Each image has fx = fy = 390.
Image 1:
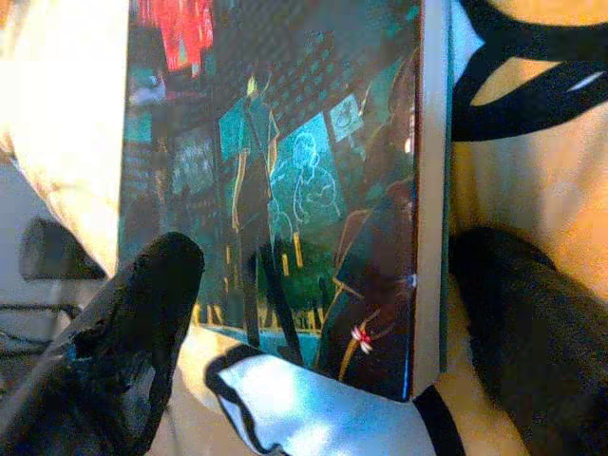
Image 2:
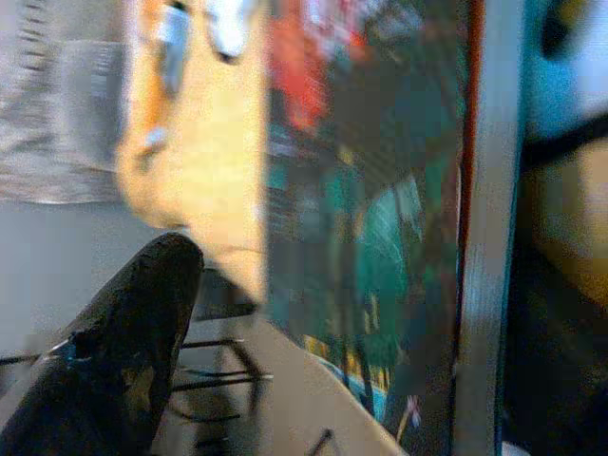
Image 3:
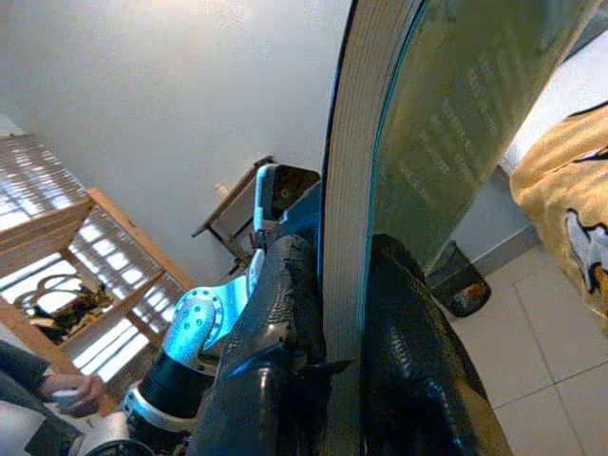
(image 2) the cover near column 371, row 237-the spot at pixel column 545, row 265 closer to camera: the spot at pixel column 545, row 265
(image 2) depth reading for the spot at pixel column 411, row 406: 9.0 centimetres
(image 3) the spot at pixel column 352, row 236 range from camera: 6.6 centimetres
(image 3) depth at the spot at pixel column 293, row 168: 28.0 centimetres
